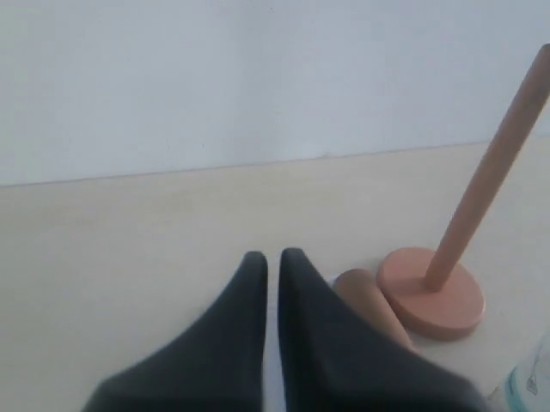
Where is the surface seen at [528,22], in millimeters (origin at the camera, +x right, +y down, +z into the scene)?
(409, -263, 684)

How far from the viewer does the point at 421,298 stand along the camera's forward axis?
1.651 feet

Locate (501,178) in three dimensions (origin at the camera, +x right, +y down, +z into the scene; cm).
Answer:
(21.3, -0.8, 39.8)

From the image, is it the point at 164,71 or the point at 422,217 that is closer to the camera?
the point at 164,71

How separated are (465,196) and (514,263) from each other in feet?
0.757

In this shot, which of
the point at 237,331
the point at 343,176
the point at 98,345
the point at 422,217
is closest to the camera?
the point at 237,331

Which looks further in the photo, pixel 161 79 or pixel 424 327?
pixel 161 79

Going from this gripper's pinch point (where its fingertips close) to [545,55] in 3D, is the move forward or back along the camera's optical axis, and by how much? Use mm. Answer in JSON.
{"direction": "forward", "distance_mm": 213}

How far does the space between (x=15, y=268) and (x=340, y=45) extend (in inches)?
20.03

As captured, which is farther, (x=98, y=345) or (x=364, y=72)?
(x=364, y=72)

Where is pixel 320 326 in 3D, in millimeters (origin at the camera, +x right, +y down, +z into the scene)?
(9, 25, 76)

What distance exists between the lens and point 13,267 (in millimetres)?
504

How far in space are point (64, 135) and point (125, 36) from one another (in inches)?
6.41

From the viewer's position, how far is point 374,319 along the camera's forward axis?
17.55 inches

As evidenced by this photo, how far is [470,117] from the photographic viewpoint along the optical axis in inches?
31.14

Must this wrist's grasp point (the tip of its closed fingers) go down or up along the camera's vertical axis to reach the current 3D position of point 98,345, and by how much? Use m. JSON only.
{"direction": "down", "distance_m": 0.132}

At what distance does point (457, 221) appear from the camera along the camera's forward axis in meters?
0.449

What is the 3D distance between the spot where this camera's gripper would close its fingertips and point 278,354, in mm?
363

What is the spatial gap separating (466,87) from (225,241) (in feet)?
1.632

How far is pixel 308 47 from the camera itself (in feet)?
1.951

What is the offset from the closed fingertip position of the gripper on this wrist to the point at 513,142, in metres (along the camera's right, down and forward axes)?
(0.209, -0.071, 0.255)

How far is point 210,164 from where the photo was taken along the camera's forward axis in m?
0.681

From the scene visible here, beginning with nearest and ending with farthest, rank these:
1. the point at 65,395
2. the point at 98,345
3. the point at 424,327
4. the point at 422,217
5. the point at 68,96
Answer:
the point at 65,395 → the point at 98,345 → the point at 424,327 → the point at 68,96 → the point at 422,217

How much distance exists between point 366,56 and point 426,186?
24.1 cm

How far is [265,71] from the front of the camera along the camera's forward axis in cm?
59.9

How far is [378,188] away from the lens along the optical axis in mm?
693

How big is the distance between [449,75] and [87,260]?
2.022 ft
